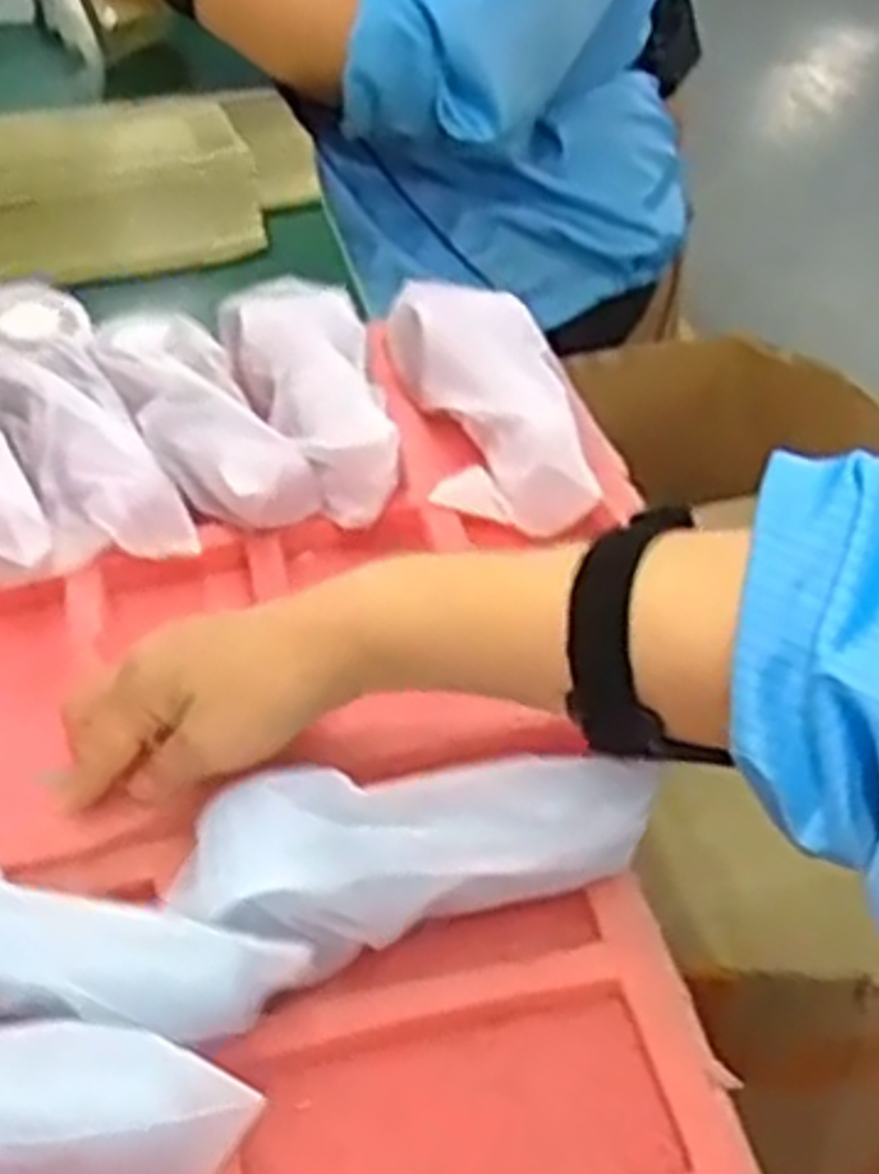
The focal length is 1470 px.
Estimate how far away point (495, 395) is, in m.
0.700
